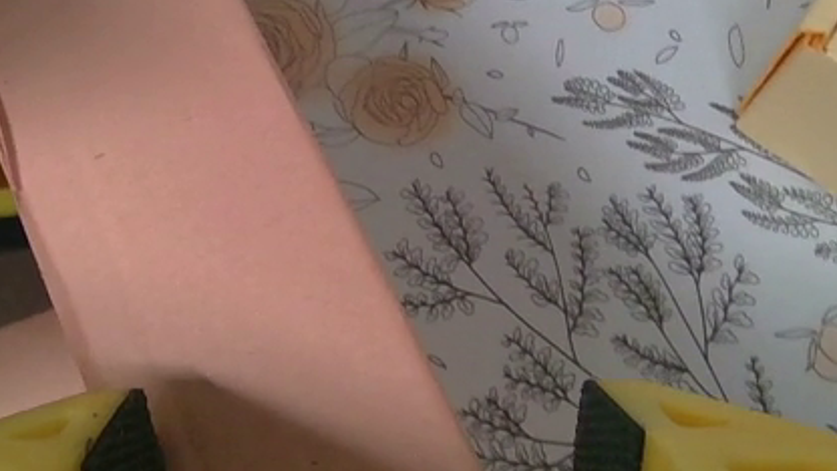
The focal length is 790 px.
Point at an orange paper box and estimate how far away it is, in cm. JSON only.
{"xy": [218, 282], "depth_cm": 10.0}
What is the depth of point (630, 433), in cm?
7.8
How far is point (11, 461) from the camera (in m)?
0.071
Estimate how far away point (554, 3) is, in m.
0.223
